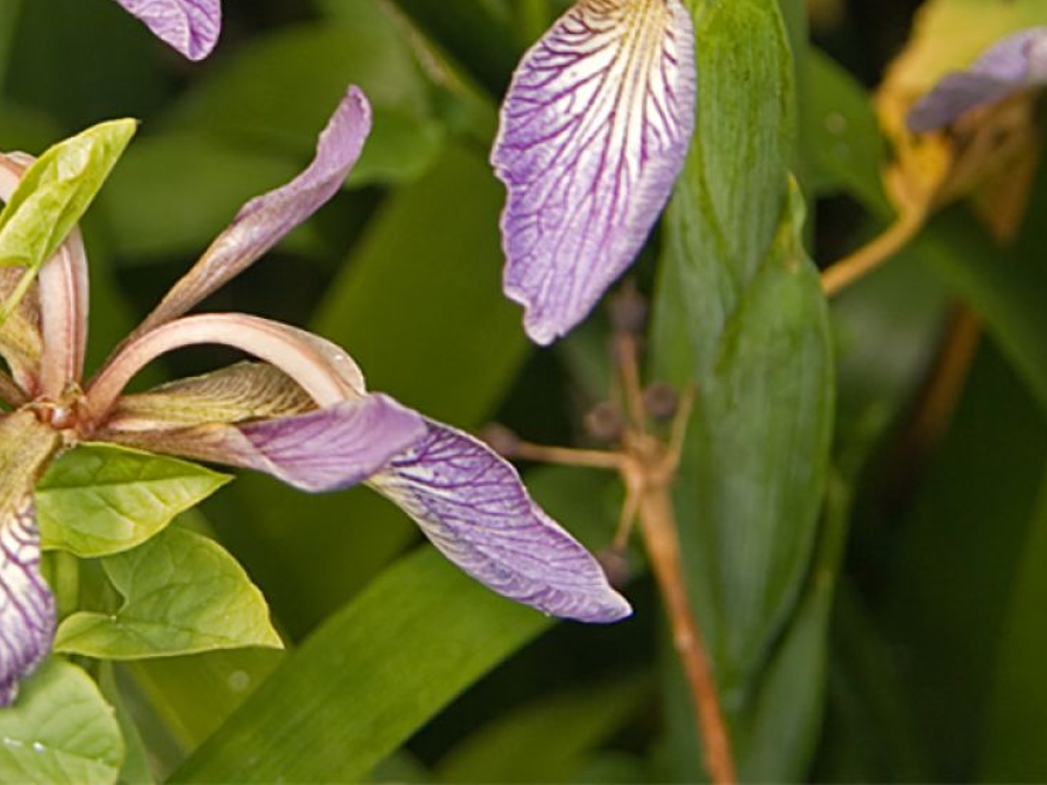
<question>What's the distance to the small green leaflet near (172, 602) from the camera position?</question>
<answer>229 mm</answer>
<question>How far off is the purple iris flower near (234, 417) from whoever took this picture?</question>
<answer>236 mm</answer>
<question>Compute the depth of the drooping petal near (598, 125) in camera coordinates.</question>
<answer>233 mm</answer>
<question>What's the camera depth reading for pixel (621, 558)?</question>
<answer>288 mm</answer>
